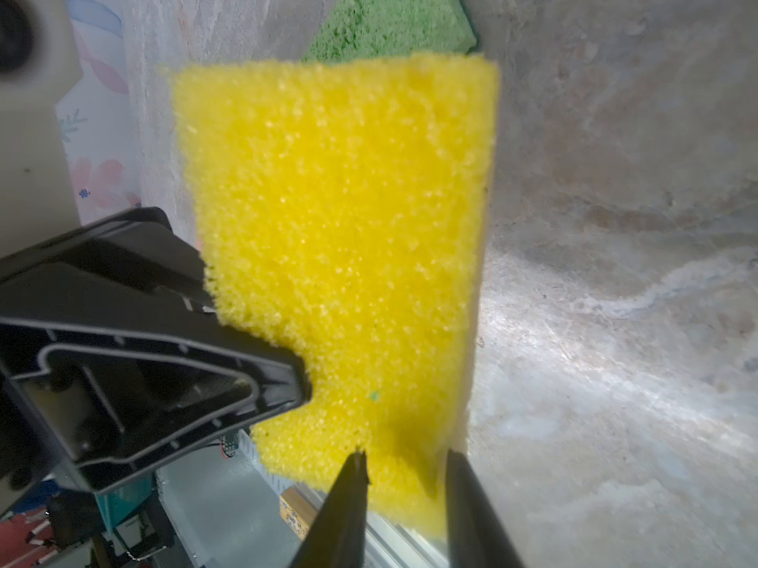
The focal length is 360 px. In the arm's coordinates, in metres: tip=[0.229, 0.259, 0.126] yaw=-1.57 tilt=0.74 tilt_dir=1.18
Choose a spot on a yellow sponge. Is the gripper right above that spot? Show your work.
Yellow sponge: at (342, 159)
Going straight down, the gripper lands at: (414, 461)
Offset right in the picture ≈ -0.010 m
Offset up in the picture ≈ 0.074 m
Picture right, in the arm's axes = (cos(yaw), sin(yaw)) = (cos(-1.57), sin(-1.57)) = (0.001, -1.000)
Picture up, in the arm's axes = (-sin(yaw), cos(yaw)) = (1.000, 0.001)
Move = offset right * picture right + offset up * picture up = -0.010 * (0.001, -1.000) + 0.074 * (1.000, 0.001) = (0.074, 0.010) m
Target = tip + move = (0.229, 0.259) + (0.074, 0.010) = (0.303, 0.269) m
Length of the move = sqrt(0.074^2 + 0.010^2) = 0.075 m
Lined up (within 0.02 m)? 0.075 >= 0.02, so no
